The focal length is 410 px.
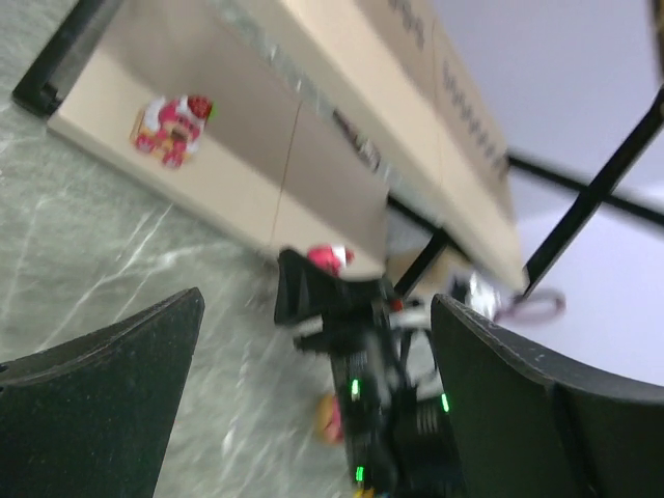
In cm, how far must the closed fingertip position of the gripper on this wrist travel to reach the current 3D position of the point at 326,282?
18.4

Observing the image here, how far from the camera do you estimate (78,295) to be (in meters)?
0.316

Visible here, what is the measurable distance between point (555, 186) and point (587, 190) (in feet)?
0.139

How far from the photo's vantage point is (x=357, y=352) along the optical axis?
31.2 centimetres

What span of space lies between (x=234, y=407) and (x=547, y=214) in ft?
2.817

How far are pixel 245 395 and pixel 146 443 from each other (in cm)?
32.7

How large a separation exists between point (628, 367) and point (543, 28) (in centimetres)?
60.7

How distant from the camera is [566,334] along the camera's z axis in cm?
82.2

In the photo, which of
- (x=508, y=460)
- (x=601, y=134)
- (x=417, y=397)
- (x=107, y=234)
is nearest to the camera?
(x=508, y=460)

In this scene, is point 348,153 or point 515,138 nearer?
point 348,153

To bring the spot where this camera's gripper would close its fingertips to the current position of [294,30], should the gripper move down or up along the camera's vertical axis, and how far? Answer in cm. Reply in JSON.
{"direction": "up", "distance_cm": 14.2}

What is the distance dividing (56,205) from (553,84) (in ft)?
2.394

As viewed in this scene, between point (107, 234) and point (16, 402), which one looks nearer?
point (16, 402)

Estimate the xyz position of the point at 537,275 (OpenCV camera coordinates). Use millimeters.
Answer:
(257, 30, 500)

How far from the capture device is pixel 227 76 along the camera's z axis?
46.6 cm

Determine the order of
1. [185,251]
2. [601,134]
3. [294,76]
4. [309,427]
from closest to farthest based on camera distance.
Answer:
1. [185,251]
2. [309,427]
3. [294,76]
4. [601,134]

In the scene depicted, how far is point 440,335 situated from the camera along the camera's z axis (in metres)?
0.134

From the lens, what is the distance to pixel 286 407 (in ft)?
1.494

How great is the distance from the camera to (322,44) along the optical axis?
23.8 cm

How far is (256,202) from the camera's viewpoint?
0.455 m

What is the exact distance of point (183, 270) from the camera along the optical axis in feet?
1.291

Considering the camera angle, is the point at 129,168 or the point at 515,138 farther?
the point at 515,138

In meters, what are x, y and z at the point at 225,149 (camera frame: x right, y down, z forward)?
(-0.113, -0.109, 0.436)

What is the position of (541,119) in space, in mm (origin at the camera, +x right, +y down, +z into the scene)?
(385, -241, 737)

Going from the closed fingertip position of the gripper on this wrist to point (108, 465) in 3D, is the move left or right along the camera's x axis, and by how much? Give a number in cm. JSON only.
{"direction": "left", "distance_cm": 4.3}

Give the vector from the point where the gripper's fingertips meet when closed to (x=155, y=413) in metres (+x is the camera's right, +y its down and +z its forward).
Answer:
(-0.043, 0.027, -0.038)

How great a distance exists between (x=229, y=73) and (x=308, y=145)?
139 millimetres
